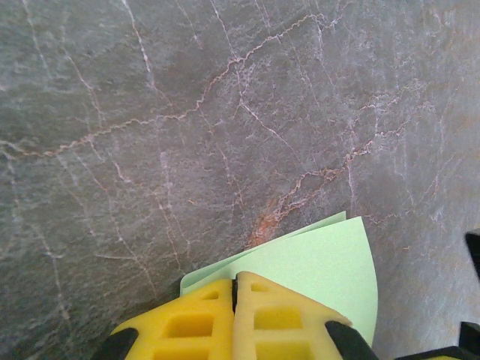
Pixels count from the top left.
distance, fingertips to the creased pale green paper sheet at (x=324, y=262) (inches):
2
